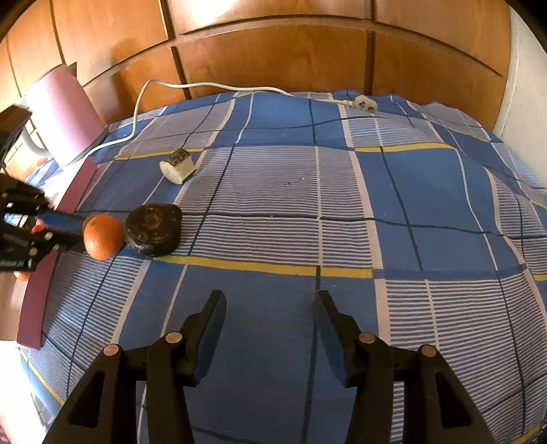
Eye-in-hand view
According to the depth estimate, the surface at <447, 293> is 0.114 m from the camera.
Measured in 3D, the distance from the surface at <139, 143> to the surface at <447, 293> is 0.428 m.
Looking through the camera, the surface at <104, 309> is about 0.123 m away.
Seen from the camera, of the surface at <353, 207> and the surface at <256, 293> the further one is the surface at <353, 207>.
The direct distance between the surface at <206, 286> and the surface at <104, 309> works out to 0.090 m.
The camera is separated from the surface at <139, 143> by 0.299 m.
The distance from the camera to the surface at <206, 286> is 0.136 m.
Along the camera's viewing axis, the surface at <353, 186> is 0.189 m out.
